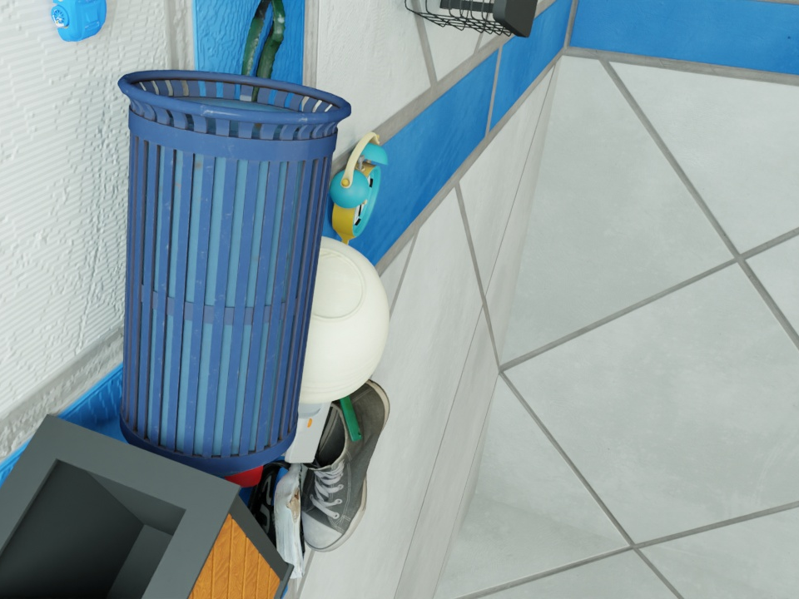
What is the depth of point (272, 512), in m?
0.77
